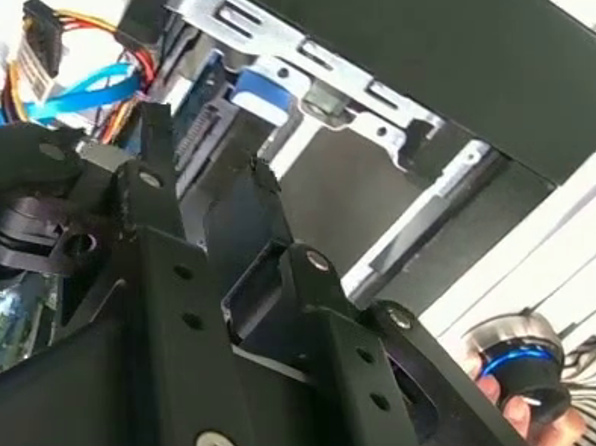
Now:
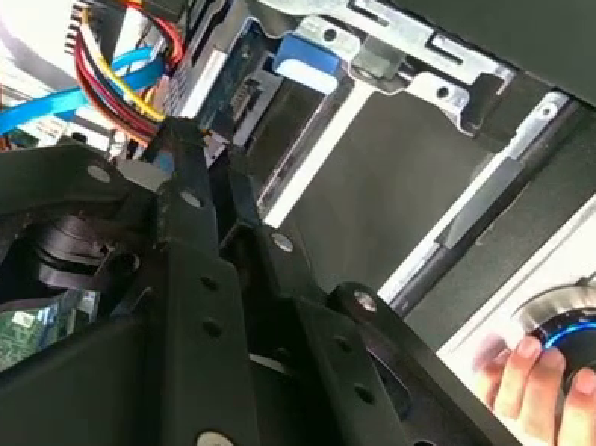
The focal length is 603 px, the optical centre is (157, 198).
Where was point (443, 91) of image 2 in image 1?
[383, 130]
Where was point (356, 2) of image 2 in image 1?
[304, 47]
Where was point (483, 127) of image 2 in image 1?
[415, 166]
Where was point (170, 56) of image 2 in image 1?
[144, 75]
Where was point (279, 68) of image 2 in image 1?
[235, 99]
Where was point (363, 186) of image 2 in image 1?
[319, 208]
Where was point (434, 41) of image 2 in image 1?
[373, 87]
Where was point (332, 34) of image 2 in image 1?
[285, 72]
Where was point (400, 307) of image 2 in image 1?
hidden
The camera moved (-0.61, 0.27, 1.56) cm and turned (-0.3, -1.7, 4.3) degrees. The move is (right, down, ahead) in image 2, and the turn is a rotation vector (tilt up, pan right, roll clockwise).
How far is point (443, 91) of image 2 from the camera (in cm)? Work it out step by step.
Same point in image 1: (383, 130)
Lens distortion: small
Without the rotation = (383, 130) rotated by (0.3, 1.7, -4.3) degrees = (398, 108)
Parallax in x = 398 - 443 = -45 px
Pixels from centre = 398 - 157 = 241 px
Depth = (focal length * move right - pixels from centre * move ahead) / parallax = (603 * (-0.61) - 241 * 1.56) / (-45) = (-367.83 - 375.96) / (-45) = -743.79 / (-45) = 16.5 cm
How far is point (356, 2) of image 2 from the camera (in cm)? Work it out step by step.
Same point in image 1: (304, 47)
Lens distortion: small
Without the rotation = (304, 47) rotated by (0.3, 1.7, -4.3) degrees = (311, 31)
Parallax in x = 311 - 356 = -45 px
Pixels from centre = 311 - 157 = 154 px
Depth = (focal length * move right - pixels from centre * move ahead) / parallax = (603 * (-0.61) - 154 * 1.56) / (-45) = (-367.83 - 240.24) / (-45) = -608.07 / (-45) = 13.5 cm
